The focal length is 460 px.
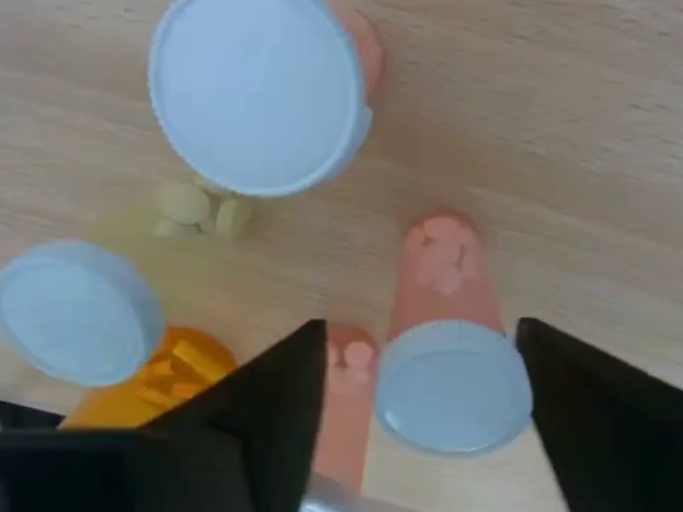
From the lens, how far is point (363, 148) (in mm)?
121

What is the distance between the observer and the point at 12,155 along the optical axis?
13.9 cm

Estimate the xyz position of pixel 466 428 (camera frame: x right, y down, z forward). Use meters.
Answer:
(0.021, 0.030, 0.077)

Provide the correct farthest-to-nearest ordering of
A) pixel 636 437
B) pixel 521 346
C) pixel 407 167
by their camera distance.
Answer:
pixel 407 167
pixel 521 346
pixel 636 437

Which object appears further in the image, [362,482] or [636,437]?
[362,482]

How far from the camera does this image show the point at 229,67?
0.05 metres

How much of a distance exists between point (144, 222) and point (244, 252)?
31 millimetres

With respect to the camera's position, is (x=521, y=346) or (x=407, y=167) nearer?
(x=521, y=346)

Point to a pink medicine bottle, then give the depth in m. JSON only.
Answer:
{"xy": [453, 391], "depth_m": 0.074}

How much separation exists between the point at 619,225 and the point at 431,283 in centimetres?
6.2

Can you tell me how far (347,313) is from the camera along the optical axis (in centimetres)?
14.6

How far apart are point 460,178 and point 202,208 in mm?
66

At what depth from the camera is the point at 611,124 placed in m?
0.11

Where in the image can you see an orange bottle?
[137,381]

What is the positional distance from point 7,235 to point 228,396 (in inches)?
4.85

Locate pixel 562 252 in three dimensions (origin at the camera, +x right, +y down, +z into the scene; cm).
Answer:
(6.2, -0.1, 12.5)

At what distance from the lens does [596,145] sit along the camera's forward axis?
4.36 inches

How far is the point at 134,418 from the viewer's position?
144 millimetres

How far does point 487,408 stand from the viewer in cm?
7.5
